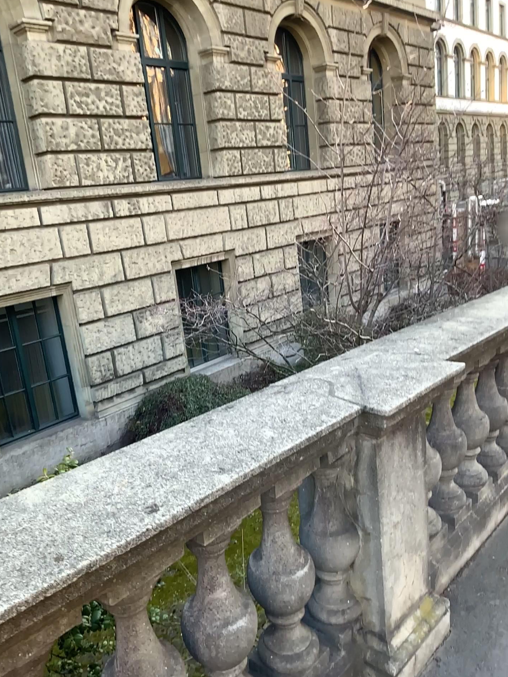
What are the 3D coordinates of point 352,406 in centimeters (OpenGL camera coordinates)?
(26, -18, -152)

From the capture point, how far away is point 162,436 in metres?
1.42

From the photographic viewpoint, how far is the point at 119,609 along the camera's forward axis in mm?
1231

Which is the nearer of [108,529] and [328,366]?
[108,529]

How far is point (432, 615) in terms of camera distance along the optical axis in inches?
82.3

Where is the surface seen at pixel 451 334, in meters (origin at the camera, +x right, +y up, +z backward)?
(0.76, 0.02, -2.20)

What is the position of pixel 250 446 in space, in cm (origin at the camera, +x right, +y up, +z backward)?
(-1, -25, -132)

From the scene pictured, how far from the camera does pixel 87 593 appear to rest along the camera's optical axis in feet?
3.45

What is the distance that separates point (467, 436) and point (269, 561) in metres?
1.38

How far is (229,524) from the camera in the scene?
139 cm

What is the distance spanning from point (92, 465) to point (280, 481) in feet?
1.63

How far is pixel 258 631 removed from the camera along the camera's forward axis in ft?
5.48

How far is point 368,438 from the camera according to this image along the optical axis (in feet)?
5.60

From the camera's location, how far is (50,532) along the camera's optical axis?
1005 mm

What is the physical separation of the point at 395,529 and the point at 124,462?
100 cm

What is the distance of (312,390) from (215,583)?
572mm

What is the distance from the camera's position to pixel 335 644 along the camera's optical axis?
1812 mm

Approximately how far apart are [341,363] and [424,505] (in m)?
0.65

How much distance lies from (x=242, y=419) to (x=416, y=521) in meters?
0.90
